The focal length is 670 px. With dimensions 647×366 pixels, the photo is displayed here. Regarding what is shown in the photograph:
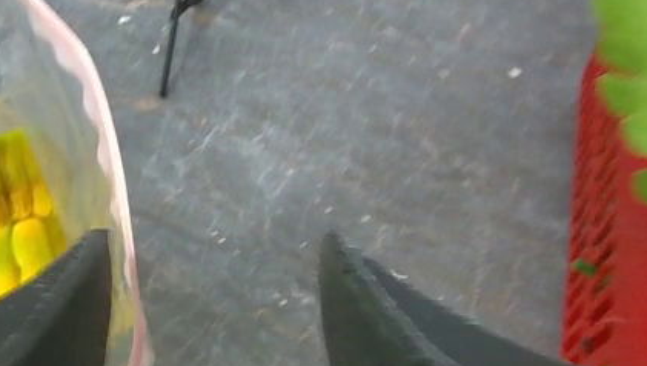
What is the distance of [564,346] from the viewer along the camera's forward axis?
1.365 ft

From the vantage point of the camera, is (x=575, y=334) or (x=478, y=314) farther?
(x=478, y=314)

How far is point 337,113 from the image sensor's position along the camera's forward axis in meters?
0.52

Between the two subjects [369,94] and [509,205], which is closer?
[509,205]

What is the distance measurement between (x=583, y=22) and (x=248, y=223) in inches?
12.90

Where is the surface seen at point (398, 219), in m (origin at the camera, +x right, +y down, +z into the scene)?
(0.050, 0.025, 0.473)

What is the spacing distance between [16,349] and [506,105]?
490 millimetres

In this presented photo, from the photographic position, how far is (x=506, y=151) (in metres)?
0.51

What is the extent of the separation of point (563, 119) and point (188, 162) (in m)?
0.28

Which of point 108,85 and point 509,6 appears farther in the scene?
point 509,6

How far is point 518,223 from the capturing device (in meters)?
0.48

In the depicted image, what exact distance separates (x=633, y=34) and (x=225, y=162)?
1.059ft

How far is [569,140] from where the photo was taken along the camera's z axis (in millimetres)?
515

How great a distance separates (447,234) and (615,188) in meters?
0.13

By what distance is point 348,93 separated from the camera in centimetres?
52.6

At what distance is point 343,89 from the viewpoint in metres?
0.53

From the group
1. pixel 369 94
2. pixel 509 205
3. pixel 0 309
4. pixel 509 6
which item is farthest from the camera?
pixel 509 6

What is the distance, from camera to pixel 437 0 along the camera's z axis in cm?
58.0

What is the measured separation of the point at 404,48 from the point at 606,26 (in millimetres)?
343

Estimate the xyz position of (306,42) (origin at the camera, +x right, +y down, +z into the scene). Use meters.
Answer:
(-0.015, -0.116, 0.549)

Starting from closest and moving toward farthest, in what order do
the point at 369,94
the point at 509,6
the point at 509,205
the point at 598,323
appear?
the point at 598,323 < the point at 509,205 < the point at 369,94 < the point at 509,6

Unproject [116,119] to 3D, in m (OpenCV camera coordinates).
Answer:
(-0.163, -0.050, 0.502)

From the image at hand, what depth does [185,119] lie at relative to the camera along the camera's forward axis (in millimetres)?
505
